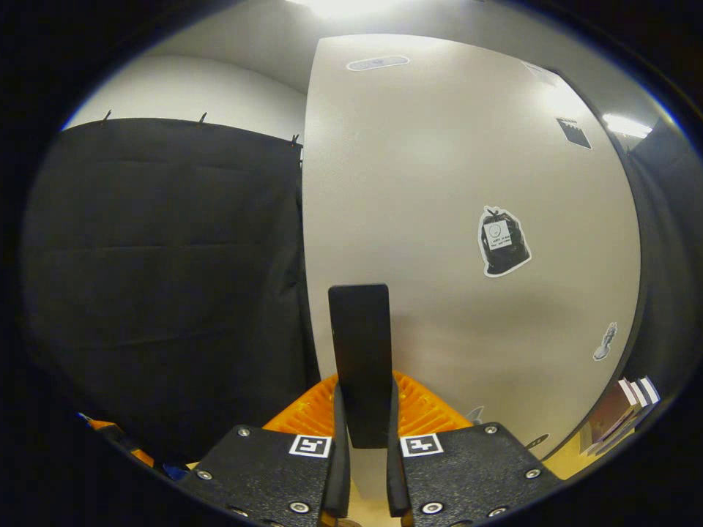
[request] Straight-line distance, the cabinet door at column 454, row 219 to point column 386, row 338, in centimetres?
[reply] Roughly 11.7 cm.
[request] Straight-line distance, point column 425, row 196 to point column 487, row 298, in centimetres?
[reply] Roughly 10.8 cm.
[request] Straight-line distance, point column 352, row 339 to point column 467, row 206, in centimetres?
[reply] Roughly 14.5 cm.
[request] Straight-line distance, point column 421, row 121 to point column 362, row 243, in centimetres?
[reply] Roughly 15.0 cm.
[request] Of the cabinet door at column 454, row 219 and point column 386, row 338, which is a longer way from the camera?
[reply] The cabinet door at column 454, row 219.
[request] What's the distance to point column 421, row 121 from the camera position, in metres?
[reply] Roughly 0.179 m.
